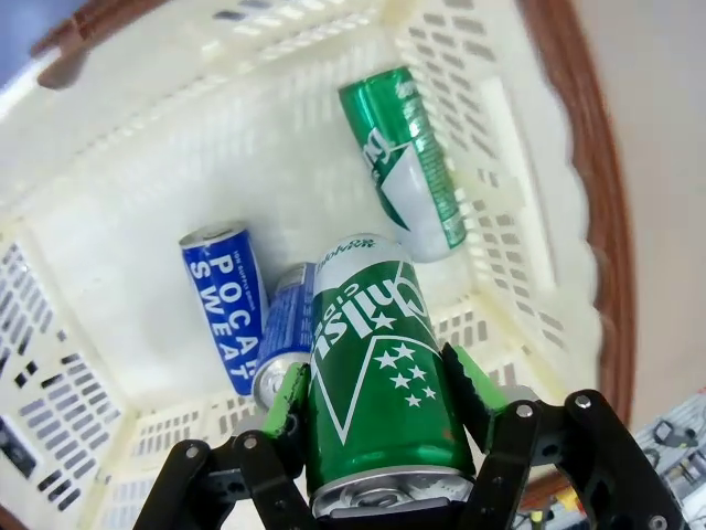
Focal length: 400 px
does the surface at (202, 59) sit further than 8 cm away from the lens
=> Yes
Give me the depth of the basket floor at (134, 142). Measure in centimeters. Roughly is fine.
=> About 27 cm
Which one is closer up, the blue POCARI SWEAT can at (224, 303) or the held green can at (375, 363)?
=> The held green can
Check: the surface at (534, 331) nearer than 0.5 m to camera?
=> Yes
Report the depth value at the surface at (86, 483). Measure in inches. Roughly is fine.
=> About 10 in
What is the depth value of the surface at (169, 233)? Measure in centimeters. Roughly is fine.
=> About 30 cm
